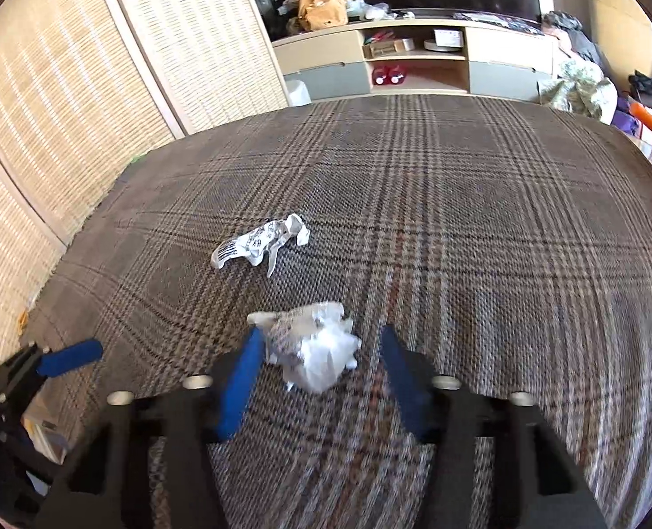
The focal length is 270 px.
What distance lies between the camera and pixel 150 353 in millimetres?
163

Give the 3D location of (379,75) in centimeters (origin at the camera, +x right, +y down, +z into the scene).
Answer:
(28.2, -98.3, 115.8)

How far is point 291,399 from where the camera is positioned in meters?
0.126

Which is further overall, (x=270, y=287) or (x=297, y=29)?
(x=297, y=29)

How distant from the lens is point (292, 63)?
3.667 ft

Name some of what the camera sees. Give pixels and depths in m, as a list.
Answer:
- printed scrap [260,244]: 0.171 m

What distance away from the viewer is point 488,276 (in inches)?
5.53

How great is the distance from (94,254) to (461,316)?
0.435 meters

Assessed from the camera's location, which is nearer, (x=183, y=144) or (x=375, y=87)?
(x=183, y=144)

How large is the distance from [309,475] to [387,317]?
0.092 metres

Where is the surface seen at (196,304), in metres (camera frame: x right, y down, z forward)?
(-0.094, 0.029, 0.181)

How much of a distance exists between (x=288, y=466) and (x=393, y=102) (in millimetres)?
394

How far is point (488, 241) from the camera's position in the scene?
154 mm

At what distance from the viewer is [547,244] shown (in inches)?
5.47

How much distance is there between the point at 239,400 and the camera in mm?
83

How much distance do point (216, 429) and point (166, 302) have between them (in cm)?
16.1

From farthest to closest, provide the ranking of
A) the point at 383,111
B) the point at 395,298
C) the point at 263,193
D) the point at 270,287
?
1. the point at 383,111
2. the point at 263,193
3. the point at 270,287
4. the point at 395,298

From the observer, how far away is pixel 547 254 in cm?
13.5
